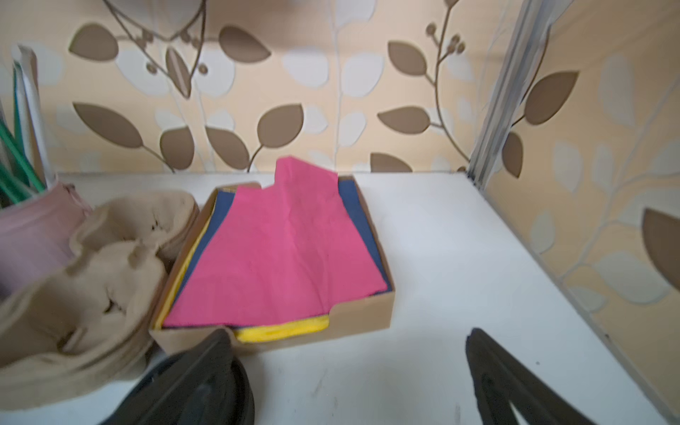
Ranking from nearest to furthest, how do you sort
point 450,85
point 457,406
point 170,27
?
point 457,406, point 170,27, point 450,85

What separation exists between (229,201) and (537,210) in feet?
1.477

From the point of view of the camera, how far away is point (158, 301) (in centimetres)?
21.2

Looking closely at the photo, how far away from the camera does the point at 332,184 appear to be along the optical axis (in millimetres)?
358

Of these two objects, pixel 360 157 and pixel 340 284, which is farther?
pixel 360 157

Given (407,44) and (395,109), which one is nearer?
(407,44)

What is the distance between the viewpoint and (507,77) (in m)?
0.427

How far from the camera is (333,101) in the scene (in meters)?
0.479

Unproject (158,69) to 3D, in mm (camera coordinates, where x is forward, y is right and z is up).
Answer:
(411, -319, 226)

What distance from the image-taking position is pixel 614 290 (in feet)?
0.897

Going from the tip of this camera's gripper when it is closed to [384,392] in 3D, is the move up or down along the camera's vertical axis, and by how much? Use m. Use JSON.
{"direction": "down", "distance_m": 0.092}

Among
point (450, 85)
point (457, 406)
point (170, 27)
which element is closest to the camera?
point (457, 406)

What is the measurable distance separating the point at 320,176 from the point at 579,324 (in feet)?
1.136

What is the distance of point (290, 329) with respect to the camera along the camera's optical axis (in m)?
0.206

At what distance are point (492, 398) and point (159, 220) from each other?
1.199ft

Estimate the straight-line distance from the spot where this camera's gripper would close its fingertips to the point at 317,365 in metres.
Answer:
0.146

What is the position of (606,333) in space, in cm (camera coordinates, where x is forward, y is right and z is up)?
(27.4, 30.4, -13.3)

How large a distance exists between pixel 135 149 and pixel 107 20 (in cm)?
20.2

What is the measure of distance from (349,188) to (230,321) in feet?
0.713

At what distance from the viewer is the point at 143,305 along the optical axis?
0.660 feet

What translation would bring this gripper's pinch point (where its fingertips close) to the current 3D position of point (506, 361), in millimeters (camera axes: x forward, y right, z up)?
(-18, 52, 5)

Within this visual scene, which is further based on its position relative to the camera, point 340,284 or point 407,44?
point 407,44

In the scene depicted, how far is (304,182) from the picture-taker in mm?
336

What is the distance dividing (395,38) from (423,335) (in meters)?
0.452

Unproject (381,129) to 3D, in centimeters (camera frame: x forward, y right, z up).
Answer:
(52.1, 8.5, 16.4)

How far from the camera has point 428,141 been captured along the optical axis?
540 millimetres

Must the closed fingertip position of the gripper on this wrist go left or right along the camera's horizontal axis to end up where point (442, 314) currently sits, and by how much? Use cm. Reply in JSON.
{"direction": "right", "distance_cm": 10.5}
